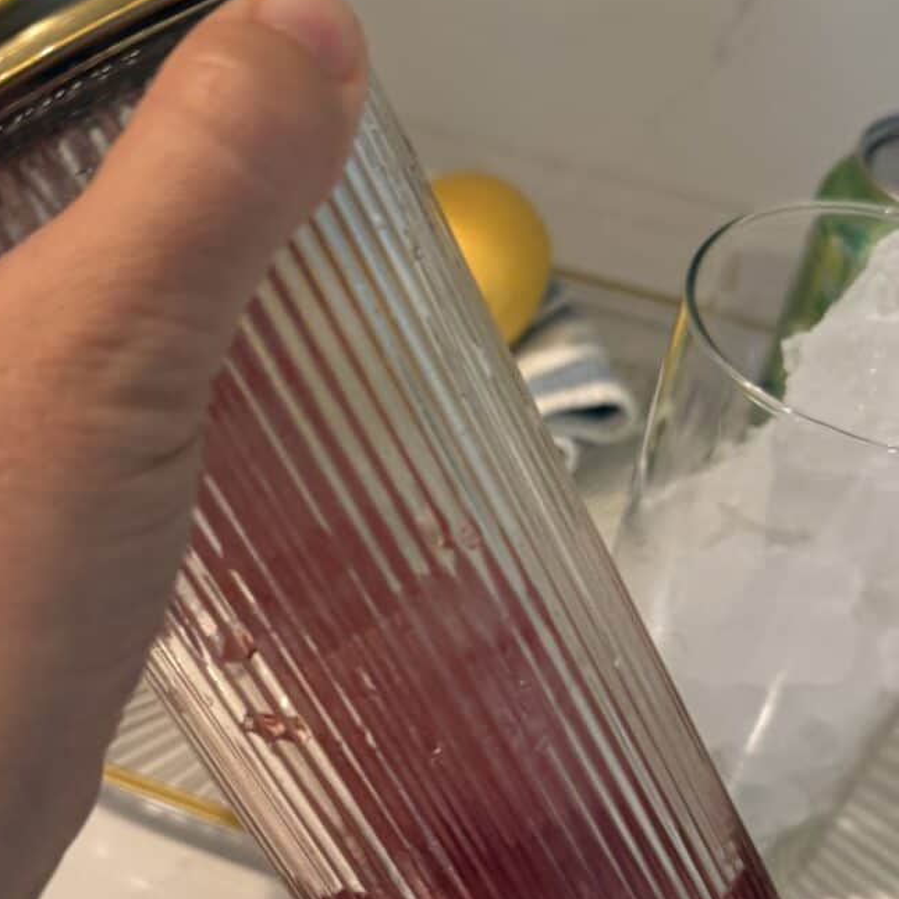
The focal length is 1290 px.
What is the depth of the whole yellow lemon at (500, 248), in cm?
41.7
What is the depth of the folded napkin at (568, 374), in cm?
41.8
